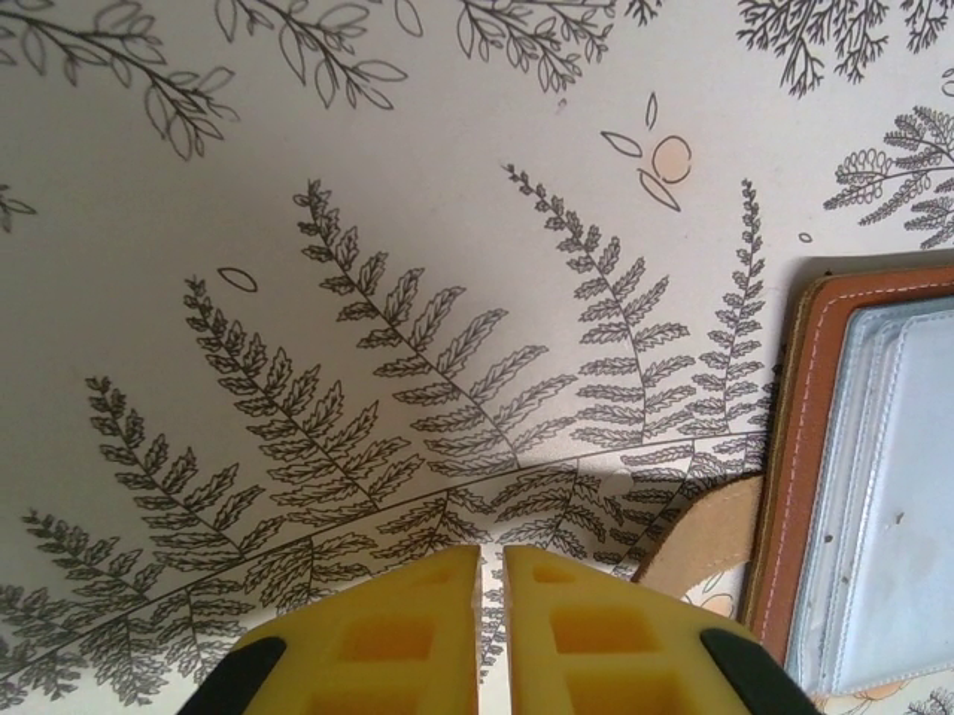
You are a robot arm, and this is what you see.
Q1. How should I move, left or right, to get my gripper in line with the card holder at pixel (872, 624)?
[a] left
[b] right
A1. [b] right

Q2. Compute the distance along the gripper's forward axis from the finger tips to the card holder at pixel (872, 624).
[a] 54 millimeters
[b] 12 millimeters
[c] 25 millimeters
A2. [c] 25 millimeters

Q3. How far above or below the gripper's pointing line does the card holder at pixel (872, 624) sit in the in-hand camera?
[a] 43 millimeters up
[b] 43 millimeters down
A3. [b] 43 millimeters down

